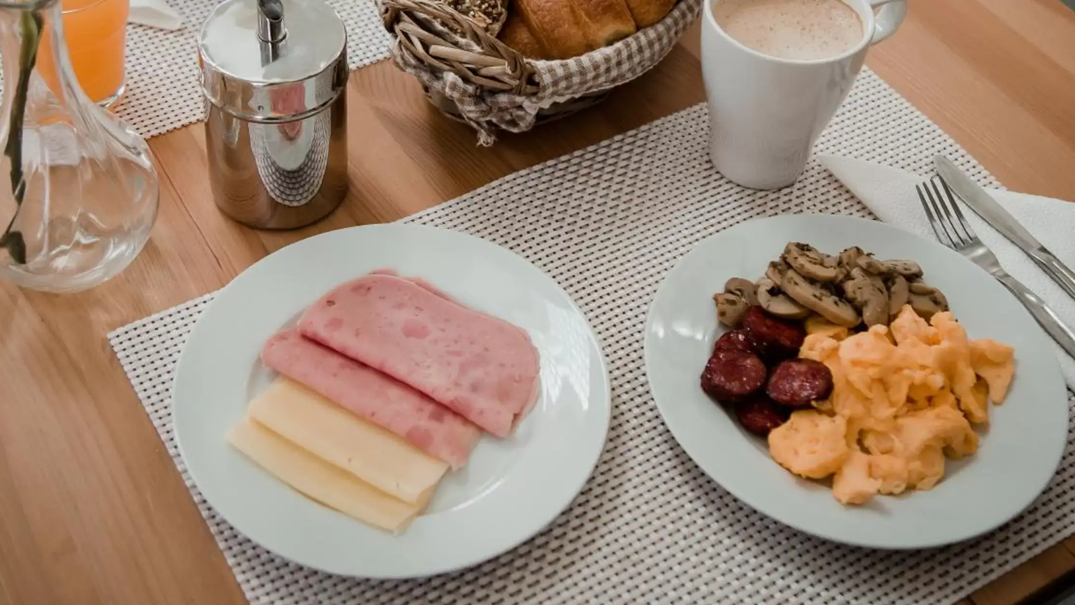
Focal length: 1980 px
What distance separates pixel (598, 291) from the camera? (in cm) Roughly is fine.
Approximately 103 cm.

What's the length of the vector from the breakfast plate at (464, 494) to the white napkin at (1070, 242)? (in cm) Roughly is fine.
Roughly 37 cm in a straight line.

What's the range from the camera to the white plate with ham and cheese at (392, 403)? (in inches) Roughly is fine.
Roughly 37 in from the viewpoint.

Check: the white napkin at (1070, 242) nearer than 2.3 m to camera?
Yep.

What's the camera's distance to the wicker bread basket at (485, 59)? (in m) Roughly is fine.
I'd say 1.03 m.

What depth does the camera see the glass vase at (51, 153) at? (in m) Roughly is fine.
The depth is 1.00 m.

